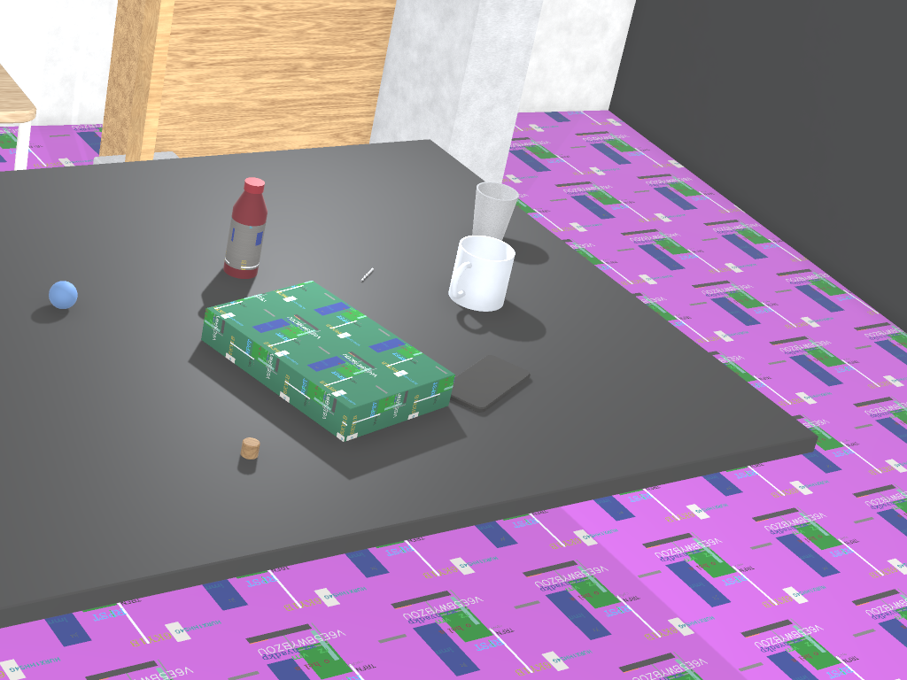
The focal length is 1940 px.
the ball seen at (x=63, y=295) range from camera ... 2.72m
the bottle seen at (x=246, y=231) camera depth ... 2.90m
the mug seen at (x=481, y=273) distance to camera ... 2.97m
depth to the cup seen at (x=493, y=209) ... 3.18m
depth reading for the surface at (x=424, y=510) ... 2.47m
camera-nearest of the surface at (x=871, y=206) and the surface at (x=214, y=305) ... The surface at (x=214, y=305)
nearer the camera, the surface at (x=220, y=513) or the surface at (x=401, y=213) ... The surface at (x=220, y=513)
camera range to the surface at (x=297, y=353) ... 2.66m
